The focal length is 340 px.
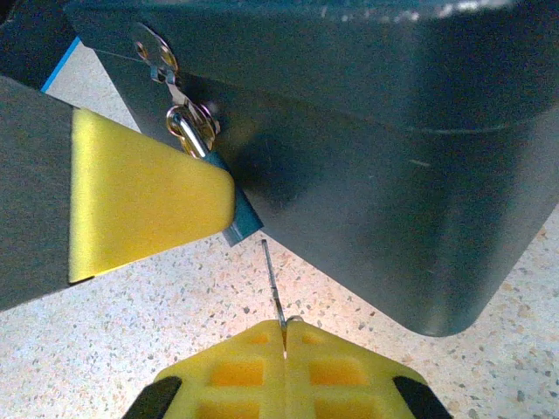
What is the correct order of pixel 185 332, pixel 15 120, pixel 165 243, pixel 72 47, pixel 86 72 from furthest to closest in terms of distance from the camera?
1. pixel 72 47
2. pixel 86 72
3. pixel 185 332
4. pixel 165 243
5. pixel 15 120

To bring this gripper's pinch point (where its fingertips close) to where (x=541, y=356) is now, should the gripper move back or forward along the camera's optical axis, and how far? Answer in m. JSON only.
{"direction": "forward", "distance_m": 0.018}

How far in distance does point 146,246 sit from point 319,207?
0.04 m

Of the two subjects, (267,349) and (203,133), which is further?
(203,133)

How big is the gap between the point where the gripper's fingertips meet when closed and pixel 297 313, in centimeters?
7.0

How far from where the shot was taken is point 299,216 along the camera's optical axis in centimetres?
9.7

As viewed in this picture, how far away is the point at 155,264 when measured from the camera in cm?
23.0

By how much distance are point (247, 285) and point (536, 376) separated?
4.94 inches

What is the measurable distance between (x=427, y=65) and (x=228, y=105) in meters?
0.06

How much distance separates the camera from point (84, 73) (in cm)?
48.0

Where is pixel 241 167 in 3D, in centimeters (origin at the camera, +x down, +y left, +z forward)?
(-1.4, 1.2, 10.6)

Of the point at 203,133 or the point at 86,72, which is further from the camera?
the point at 86,72

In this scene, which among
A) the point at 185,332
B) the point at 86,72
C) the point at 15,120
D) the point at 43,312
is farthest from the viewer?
the point at 86,72

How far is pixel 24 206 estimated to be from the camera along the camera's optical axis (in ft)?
0.21

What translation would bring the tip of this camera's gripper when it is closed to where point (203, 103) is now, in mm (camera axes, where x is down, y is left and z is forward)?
(-67, 24, 6)

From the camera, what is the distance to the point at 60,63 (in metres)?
0.59

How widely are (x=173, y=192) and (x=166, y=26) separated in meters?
0.04

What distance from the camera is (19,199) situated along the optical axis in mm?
63

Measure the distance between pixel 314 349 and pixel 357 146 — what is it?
0.145 ft

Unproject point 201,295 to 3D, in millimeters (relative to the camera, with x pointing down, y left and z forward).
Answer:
(48, 46, 198)

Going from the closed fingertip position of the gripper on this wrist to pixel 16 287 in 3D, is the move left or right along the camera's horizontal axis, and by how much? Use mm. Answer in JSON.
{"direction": "left", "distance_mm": 52}

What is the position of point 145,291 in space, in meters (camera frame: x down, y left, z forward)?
(0.052, 0.089, 0.224)

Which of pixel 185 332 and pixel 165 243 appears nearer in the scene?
pixel 165 243

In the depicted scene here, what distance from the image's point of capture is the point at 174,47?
84mm

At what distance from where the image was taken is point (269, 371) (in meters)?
0.07

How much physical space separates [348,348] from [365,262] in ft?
0.07

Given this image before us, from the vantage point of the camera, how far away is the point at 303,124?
0.07 m
